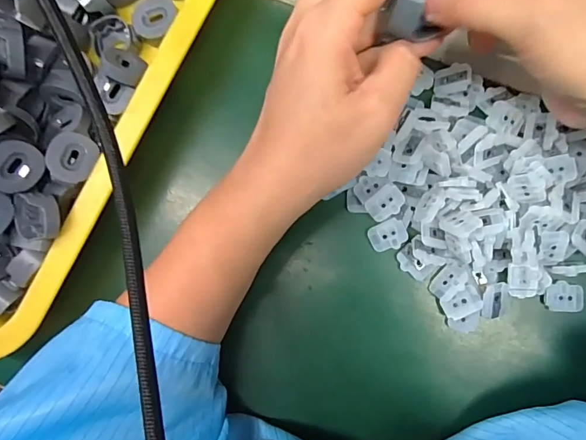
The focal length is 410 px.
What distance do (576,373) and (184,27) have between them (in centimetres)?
30.0

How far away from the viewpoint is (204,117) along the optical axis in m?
0.28

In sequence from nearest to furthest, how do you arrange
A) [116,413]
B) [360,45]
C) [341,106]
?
[341,106], [116,413], [360,45]

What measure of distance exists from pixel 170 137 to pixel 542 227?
22.9 cm

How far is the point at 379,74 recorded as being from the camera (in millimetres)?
180

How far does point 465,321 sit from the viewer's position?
0.23m

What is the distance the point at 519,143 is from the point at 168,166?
0.700 feet

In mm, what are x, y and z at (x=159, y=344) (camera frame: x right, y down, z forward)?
(-61, 58, 194)

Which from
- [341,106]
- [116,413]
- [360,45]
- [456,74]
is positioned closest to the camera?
[341,106]

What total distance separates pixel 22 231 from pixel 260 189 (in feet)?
0.48

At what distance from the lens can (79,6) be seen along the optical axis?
25.4 centimetres

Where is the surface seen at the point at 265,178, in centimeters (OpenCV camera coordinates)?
(-1.2, -1.8, 18.8)

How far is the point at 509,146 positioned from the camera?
9.10 inches

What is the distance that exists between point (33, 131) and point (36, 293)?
0.304 ft

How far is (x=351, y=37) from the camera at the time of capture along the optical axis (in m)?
0.17

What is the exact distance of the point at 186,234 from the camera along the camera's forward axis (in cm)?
20.0

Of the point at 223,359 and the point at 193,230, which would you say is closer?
the point at 193,230

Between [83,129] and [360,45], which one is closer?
[360,45]

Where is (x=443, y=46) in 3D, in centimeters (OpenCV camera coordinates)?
(9.3, -10.5, 25.2)

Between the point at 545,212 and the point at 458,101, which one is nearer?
the point at 545,212

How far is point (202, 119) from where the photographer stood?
28.4cm

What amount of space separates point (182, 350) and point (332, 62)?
0.15 meters

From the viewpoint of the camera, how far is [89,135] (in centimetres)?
24.9
